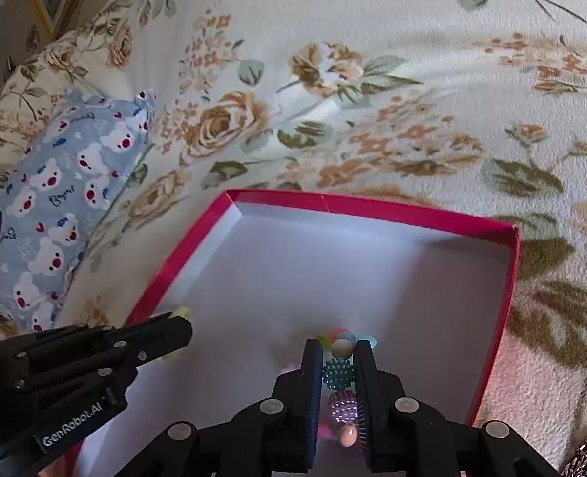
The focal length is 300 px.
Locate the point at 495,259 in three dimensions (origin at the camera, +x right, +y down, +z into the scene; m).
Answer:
(0.102, 0.008, 0.128)

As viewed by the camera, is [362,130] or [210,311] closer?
[210,311]

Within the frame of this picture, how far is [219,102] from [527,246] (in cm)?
45.4

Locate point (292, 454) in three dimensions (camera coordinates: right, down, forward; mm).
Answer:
(-2, 52, 59)

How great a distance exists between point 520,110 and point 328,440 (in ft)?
1.008

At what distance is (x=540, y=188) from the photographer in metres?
0.149

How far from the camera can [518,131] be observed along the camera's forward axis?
0.191 metres

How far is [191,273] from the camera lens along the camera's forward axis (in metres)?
0.226

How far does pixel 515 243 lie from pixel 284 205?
0.498 feet

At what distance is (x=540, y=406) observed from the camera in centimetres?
8.1

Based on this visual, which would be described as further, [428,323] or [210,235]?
[210,235]

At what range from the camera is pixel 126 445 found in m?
0.149

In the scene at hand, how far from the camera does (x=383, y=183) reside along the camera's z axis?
9.01 inches

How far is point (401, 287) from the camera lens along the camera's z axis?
150mm

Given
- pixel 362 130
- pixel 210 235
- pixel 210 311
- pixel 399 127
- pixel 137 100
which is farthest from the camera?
pixel 137 100

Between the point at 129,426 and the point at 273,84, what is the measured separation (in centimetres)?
42.5

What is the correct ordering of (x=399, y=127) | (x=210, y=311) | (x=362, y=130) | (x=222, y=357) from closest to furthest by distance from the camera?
1. (x=222, y=357)
2. (x=210, y=311)
3. (x=399, y=127)
4. (x=362, y=130)

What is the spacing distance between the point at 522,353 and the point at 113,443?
268 millimetres

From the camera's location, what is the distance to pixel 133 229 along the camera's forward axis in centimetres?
41.4

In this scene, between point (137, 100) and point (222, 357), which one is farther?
point (137, 100)

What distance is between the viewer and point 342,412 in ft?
0.338

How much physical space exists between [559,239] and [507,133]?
11.8cm

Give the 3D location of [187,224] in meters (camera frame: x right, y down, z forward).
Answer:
(-0.119, -0.018, 0.324)
